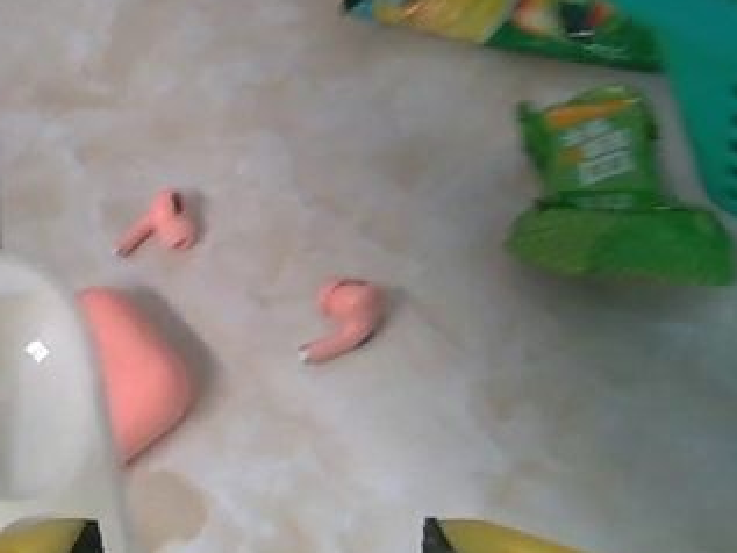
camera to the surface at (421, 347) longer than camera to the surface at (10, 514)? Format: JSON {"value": true}
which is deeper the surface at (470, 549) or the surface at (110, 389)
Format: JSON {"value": "surface at (110, 389)"}
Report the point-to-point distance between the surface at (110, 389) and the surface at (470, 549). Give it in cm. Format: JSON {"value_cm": 21.1}
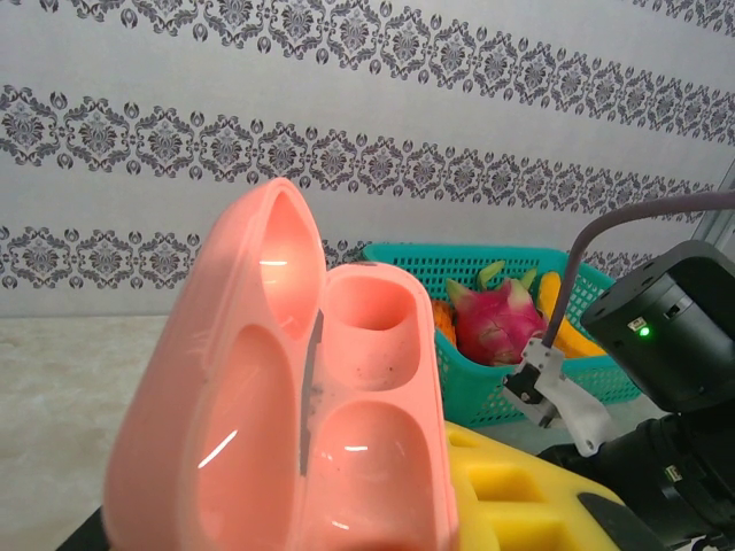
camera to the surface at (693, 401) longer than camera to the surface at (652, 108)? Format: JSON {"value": false}
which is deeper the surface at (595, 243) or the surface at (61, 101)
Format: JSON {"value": "surface at (595, 243)"}
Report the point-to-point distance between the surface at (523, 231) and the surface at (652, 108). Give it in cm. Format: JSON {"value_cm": 24.9}
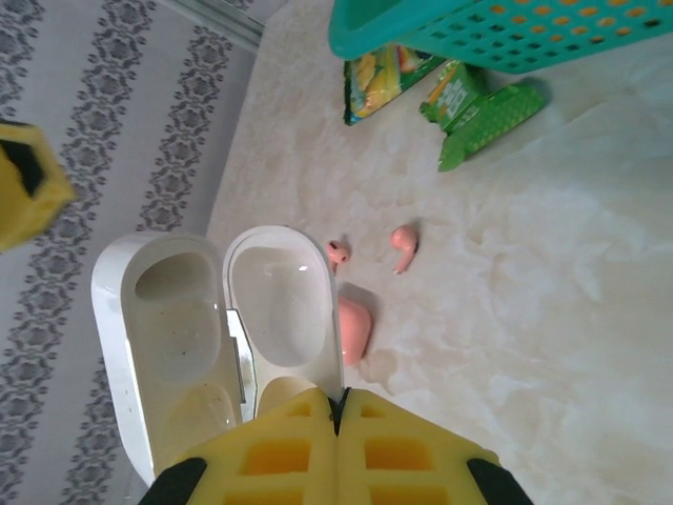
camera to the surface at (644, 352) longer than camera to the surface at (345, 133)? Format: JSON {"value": false}
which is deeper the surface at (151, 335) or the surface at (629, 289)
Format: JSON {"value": "surface at (629, 289)"}
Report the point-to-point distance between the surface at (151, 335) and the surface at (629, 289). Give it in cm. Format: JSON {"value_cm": 17.9}
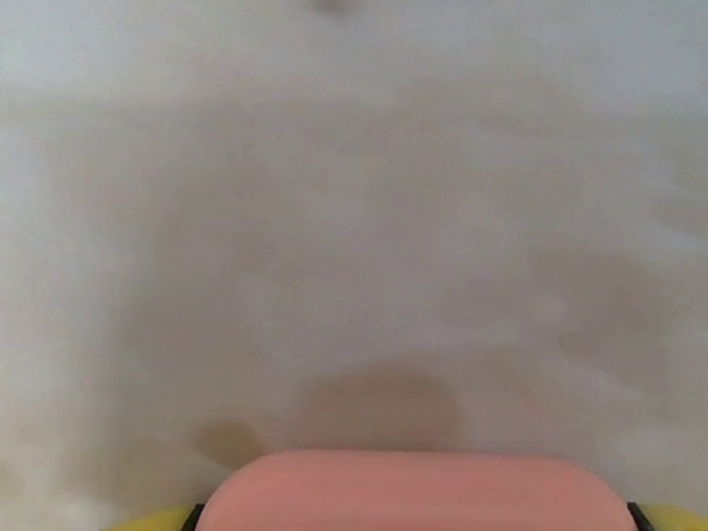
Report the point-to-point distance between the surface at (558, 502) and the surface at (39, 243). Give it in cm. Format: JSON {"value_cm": 7.8}
